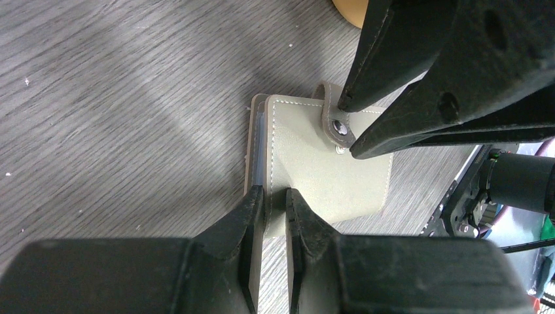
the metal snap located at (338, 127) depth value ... 15 cm
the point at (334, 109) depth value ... 15 cm
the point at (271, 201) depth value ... 14 cm
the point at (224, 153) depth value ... 14 cm
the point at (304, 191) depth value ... 15 cm
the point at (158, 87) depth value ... 12 cm
